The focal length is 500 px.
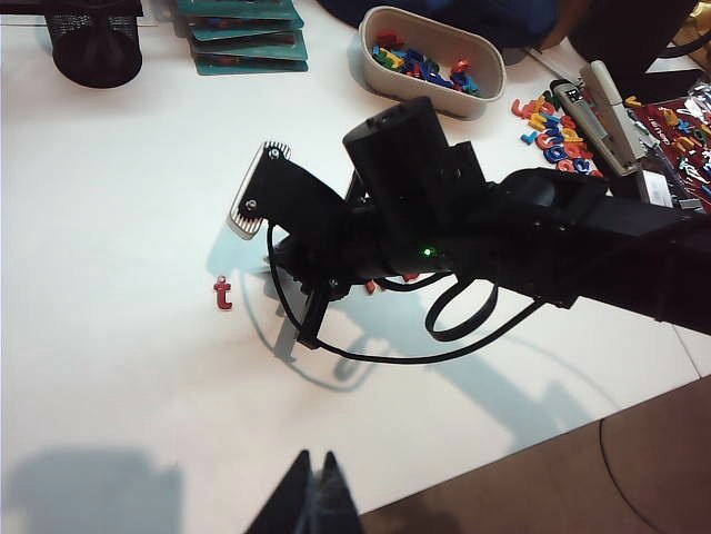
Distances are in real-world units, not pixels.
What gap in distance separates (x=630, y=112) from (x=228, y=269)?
0.64 metres

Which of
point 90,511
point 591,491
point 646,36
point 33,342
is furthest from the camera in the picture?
point 591,491

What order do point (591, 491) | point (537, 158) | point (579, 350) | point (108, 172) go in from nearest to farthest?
point (108, 172), point (579, 350), point (537, 158), point (591, 491)

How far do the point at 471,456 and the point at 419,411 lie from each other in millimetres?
63

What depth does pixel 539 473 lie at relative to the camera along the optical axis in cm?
125.5

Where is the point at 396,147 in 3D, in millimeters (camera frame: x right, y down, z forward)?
(18, -71, 294)

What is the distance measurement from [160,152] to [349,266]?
25.9cm

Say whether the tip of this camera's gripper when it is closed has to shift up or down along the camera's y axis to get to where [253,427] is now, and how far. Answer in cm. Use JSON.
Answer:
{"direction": "down", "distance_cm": 9.5}

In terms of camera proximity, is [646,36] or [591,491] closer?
[646,36]

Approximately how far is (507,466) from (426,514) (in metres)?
0.24

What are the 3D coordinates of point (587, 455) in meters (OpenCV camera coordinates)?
(0.575, 0.484, 1.315)

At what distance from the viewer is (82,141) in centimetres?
48.9

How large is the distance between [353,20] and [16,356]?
21.34 inches

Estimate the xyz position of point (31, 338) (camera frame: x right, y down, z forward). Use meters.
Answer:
(-0.266, 0.056, 0.404)

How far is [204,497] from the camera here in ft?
1.29

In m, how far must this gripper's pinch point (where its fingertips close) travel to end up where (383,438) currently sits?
0.38

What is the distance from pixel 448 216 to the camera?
30.5cm

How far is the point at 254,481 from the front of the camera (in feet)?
1.34

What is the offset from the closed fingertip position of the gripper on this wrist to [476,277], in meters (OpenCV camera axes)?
(0.075, -0.033, 0.206)

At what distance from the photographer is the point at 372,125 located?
31.5 centimetres

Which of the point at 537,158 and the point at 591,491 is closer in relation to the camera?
the point at 537,158

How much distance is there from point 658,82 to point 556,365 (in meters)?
0.57

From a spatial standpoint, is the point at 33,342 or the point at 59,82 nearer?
the point at 33,342

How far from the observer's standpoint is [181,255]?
18.49 inches

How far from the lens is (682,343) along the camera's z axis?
0.60m

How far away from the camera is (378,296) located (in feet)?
1.68

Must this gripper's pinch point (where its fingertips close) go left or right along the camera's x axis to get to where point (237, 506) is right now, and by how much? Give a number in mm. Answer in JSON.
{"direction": "left", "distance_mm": 91}
